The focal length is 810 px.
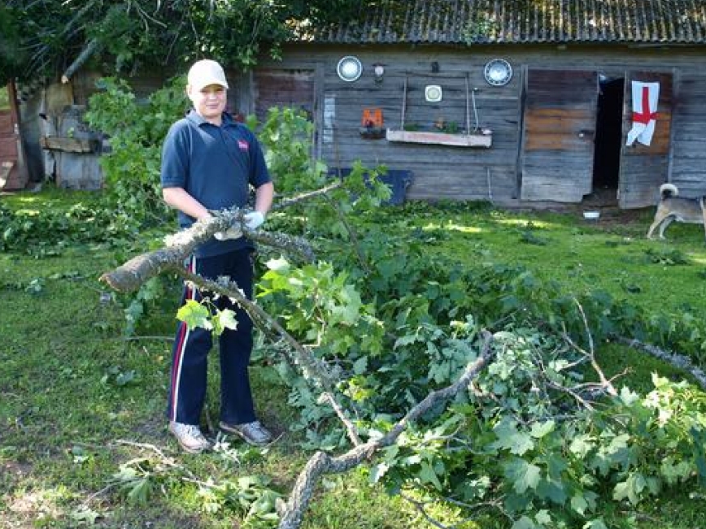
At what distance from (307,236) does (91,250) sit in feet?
12.4

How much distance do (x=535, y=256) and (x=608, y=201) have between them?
563cm

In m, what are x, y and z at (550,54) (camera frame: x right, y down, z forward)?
(3.48, -3.70, 14.39)

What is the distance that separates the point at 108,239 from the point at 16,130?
790 cm

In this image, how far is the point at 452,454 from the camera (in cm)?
388

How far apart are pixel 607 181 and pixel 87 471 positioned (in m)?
15.9

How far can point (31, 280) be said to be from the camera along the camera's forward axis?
7878mm

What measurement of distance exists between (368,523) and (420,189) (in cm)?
1157

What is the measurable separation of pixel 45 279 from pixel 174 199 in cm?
438

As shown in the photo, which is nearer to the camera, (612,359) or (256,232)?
(256,232)

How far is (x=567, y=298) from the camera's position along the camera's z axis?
5.43m

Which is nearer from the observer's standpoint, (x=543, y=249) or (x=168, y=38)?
(x=543, y=249)

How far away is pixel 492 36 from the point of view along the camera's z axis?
45.6ft

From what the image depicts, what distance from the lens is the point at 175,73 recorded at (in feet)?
48.9

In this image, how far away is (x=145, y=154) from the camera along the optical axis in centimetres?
686

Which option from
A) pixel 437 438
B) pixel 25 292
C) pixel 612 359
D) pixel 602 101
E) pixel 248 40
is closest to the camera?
pixel 437 438

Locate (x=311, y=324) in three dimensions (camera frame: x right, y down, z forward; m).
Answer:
(-0.21, 0.30, 4.08)

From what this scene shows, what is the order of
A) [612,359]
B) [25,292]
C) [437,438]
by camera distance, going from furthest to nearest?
1. [25,292]
2. [612,359]
3. [437,438]

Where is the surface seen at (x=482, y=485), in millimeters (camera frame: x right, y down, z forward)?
(608, 1037, 3839)

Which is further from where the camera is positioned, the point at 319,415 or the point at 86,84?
the point at 86,84

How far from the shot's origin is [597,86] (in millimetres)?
14310

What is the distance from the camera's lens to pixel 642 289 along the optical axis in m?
8.33

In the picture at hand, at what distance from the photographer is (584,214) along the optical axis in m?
14.2
